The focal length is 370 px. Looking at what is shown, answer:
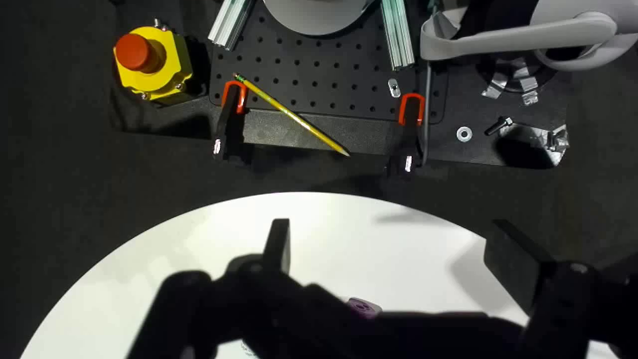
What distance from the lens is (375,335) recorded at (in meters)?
0.078

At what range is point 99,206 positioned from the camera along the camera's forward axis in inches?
40.02

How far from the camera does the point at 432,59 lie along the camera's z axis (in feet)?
1.395

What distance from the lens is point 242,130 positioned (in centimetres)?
50.3

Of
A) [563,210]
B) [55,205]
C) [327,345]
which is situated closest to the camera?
[327,345]

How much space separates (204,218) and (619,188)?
2.568ft

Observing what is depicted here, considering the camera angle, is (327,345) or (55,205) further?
(55,205)

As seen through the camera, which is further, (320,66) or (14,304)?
(14,304)

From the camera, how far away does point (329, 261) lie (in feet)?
1.664

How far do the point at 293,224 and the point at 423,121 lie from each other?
0.730 ft

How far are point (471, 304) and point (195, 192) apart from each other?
0.734 m

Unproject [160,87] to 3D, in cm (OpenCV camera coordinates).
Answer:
(-20.1, -11.8, 45.5)

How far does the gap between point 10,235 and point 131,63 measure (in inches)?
37.23

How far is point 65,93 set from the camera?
39.11 inches

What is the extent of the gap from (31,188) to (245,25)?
3.040 feet

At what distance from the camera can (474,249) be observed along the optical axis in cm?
48.5

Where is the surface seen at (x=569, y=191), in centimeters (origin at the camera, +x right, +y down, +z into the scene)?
(49.5, 1.9, 73.1)

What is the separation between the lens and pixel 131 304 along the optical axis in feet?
1.773

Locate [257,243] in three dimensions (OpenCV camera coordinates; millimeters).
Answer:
(-91, 88, 518)

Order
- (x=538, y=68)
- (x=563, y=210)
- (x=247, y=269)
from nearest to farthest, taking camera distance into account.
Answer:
(x=247, y=269), (x=538, y=68), (x=563, y=210)

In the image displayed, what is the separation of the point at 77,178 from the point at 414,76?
3.211 feet

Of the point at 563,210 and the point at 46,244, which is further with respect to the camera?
the point at 46,244

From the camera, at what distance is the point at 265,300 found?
100mm
